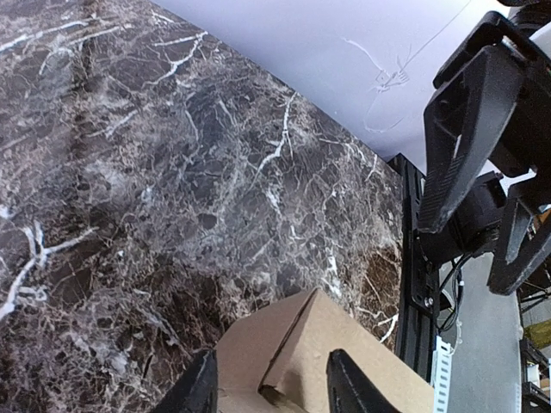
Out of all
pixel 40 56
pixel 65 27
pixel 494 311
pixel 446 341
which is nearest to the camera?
pixel 40 56

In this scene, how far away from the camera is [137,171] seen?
233mm

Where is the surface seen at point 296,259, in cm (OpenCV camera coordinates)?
(2.7, 4.8, 27.4)

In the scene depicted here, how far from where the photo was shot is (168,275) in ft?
0.671

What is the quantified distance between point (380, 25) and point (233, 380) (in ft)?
1.577

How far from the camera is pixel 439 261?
1.177 ft

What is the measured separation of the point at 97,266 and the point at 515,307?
87.4cm

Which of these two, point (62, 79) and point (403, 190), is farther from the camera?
point (403, 190)

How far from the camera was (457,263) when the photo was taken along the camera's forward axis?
0.370 metres

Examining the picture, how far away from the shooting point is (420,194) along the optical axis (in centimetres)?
49.5

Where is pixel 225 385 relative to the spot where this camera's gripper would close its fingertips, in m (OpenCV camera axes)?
(-0.021, 0.025, 0.022)

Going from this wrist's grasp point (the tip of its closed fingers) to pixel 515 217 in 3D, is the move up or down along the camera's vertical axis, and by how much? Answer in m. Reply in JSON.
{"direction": "up", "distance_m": 0.049}

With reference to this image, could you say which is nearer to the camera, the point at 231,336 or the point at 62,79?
the point at 231,336

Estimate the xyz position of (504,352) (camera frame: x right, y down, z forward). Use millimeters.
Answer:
(483, 295, 416)

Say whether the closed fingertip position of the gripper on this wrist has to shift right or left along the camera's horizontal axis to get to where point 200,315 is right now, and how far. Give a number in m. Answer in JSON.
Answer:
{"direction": "left", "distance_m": 0.052}

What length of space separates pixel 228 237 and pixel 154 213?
0.214 ft

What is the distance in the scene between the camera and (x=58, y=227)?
17.6 centimetres

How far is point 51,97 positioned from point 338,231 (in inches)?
13.13

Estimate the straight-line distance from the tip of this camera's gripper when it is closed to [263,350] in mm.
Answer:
28

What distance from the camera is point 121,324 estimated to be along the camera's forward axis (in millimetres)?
170

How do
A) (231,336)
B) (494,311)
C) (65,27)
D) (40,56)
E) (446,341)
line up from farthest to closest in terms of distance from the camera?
(494,311) > (446,341) > (65,27) > (40,56) > (231,336)

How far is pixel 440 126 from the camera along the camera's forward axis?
127 mm

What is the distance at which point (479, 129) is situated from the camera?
87 millimetres

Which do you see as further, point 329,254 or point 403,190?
point 403,190

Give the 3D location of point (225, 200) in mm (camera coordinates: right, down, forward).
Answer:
(-38, -6, 266)

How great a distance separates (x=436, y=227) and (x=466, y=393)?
0.397 m

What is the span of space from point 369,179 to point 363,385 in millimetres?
384
